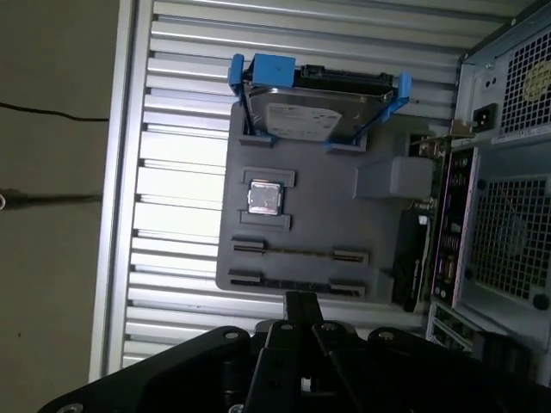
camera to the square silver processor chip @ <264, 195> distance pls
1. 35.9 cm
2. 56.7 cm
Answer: 1
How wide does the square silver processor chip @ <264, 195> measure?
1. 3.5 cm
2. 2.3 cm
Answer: 1
